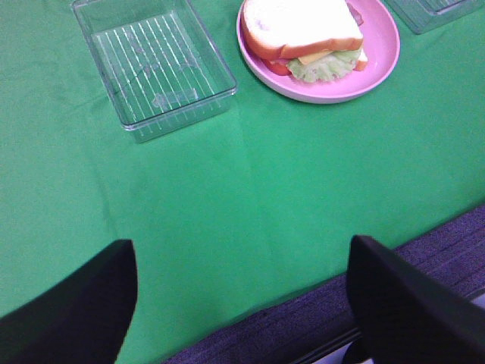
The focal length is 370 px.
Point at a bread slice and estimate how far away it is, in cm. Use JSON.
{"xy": [280, 28], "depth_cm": 44.4}
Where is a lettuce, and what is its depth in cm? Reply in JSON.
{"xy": [337, 64], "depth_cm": 47.0}
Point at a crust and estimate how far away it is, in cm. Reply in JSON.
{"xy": [270, 53], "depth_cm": 44.3}
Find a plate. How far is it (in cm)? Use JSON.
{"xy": [380, 29], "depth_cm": 50.5}
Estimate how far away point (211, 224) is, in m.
0.40
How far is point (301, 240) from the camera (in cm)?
39.8
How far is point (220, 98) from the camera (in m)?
0.41
